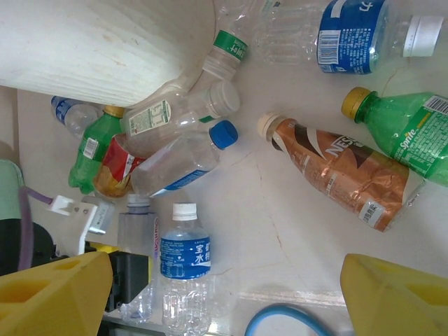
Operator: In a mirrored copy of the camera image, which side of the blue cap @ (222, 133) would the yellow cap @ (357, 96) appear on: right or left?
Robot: Left.
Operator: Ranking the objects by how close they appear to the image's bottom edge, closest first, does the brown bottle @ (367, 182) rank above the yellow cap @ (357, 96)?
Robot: Yes.
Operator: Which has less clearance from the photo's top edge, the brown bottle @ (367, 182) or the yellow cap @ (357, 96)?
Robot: The yellow cap.
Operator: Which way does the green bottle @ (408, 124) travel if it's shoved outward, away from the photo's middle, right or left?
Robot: Right.
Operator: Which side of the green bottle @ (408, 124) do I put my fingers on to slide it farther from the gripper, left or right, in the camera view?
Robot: Left.
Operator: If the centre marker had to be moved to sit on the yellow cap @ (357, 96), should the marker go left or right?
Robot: Right.
